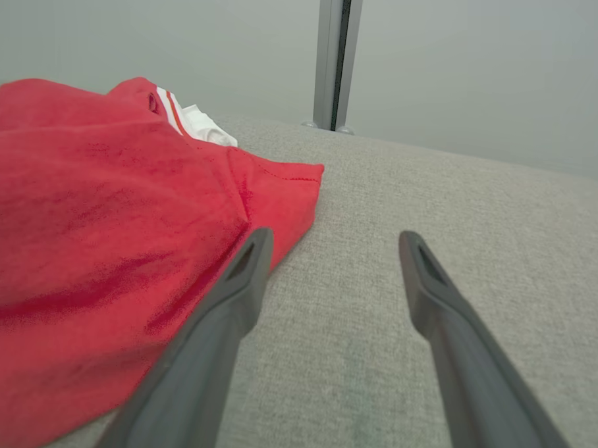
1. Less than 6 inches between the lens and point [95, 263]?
Yes.
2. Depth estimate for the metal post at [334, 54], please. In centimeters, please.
55.0 centimeters.
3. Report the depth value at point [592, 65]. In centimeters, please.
42.6 centimeters.
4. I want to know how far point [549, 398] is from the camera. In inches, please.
4.8 inches.
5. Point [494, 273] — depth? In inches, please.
6.8 inches.
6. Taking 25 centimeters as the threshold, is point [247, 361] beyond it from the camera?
No.
